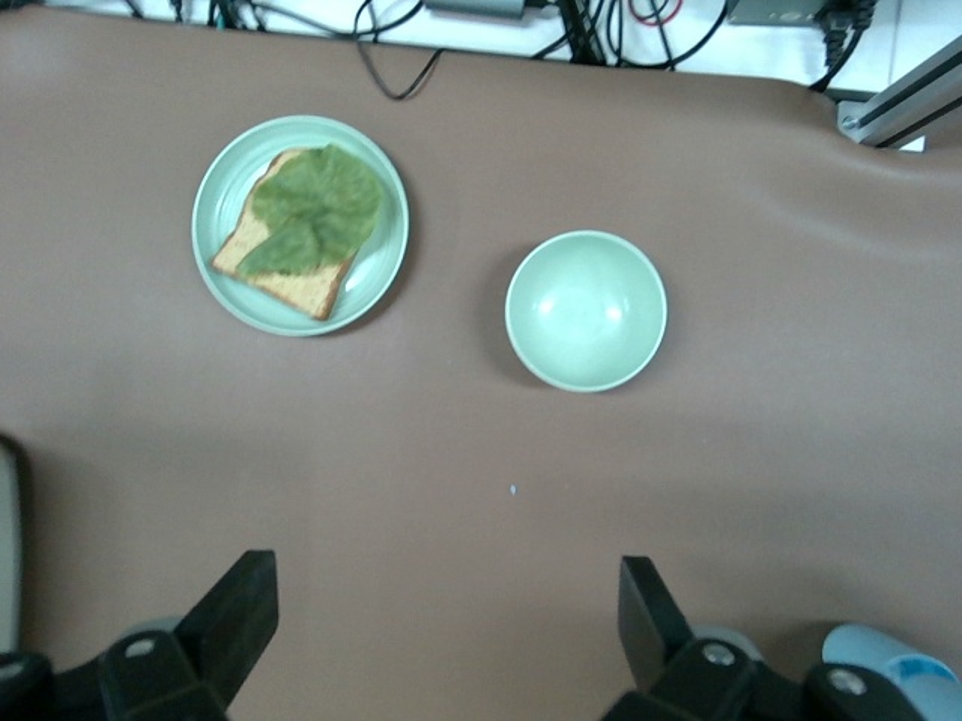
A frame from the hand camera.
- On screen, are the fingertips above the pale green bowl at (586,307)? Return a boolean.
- False.
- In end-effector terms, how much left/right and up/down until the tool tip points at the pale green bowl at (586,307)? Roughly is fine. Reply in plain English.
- The alignment correction needed for the pale green bowl in the end effector's frame is 10 centimeters right and 8 centimeters up.
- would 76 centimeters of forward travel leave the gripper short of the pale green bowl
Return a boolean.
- false
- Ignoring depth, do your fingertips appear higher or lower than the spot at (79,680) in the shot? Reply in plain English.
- The fingertips are higher in the shot.
